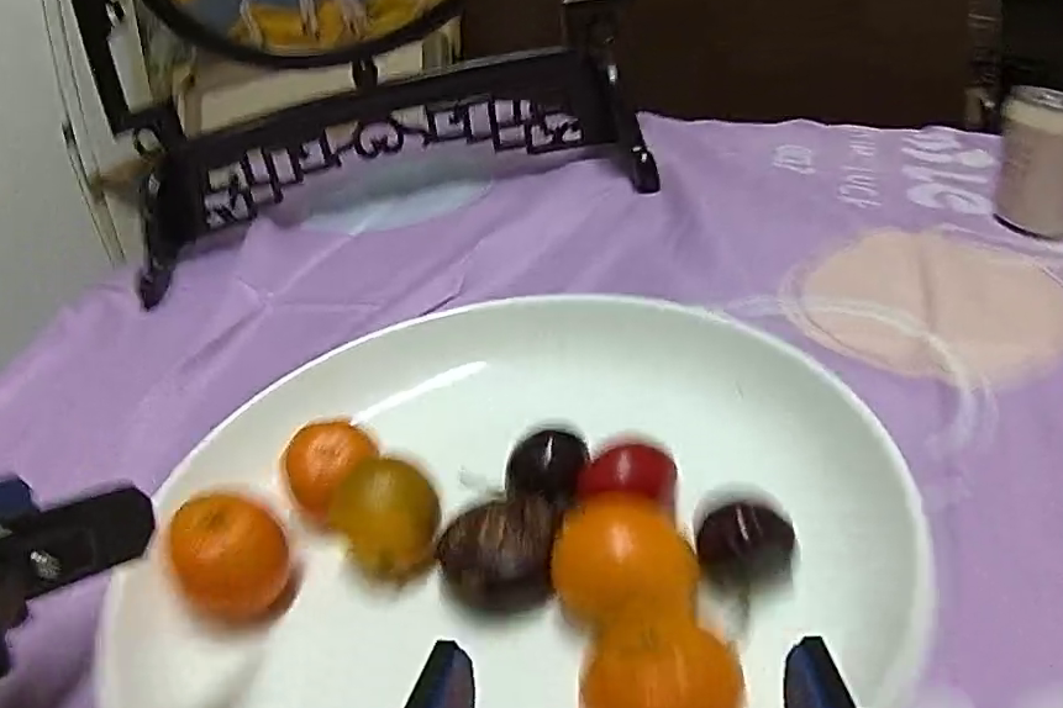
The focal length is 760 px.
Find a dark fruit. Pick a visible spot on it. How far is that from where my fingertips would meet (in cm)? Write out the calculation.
Where the fingertips would meet: pixel (640, 675), depth ≈ 12.9 cm
Dark fruit: pixel (496, 548), depth ≈ 21.8 cm
Forward = object depth − fingertip depth = 21.8 − 12.9 = 8.9 cm
Right of the fingertips ≈ -4.1 cm
Down from the fingertips ≈ -1.3 cm
Total distance = √(forward² + right² + down²) = √(8.9² + (-4.1)² + (-1.3)²) = 9.9 cm
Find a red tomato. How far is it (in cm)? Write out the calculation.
Location: (627, 465)
Edges: (584, 467), (675, 479)
Span in the image = √((675 − 584)² + (479 − 467)²) = 92 px
Physical span ≈ 2.8 cm
Depth = focal length × physical span / span in the image = 760 × 2.8 / 92 = 23.1 cm
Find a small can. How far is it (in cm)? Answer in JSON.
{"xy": [1052, 136], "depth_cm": 37.5}
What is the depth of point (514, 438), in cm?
28.7
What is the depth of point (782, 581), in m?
0.22
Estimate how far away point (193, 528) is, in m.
0.21
